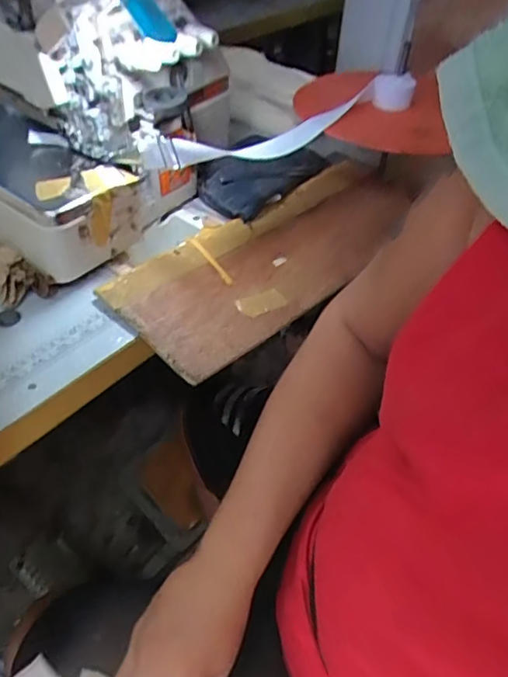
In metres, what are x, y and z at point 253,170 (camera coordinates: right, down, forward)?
(0.000, -0.203, 0.653)

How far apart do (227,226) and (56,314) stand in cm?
21.4

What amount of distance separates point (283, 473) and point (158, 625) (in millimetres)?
144

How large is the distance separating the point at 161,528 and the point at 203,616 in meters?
0.699

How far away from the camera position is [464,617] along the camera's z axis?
23.6 cm

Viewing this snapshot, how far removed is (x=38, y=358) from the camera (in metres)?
0.476

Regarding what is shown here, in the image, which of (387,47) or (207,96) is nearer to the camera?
(207,96)

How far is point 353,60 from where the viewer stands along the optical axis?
99.7cm

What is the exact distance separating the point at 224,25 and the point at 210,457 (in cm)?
104.8

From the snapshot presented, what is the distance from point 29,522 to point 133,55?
33.73 inches

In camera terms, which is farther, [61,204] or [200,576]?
[61,204]

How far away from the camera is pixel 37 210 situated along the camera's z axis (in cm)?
47.2

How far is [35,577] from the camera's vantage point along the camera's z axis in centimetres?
93.7

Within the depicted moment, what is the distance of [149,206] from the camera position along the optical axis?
600 millimetres

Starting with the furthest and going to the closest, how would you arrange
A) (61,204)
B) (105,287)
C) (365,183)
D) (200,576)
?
(365,183) > (105,287) > (61,204) > (200,576)

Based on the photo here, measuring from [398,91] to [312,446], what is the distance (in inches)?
18.07

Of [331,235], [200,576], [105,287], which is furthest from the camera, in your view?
[331,235]

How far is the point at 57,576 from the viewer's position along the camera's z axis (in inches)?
37.52

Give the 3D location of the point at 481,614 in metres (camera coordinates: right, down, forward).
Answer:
(0.096, 0.116, 0.228)

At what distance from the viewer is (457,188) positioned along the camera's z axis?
30.4 centimetres

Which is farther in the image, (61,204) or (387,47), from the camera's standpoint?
(387,47)

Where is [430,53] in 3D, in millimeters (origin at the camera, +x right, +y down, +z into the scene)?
(336, -541, 1031)

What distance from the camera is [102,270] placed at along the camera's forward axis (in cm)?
55.7
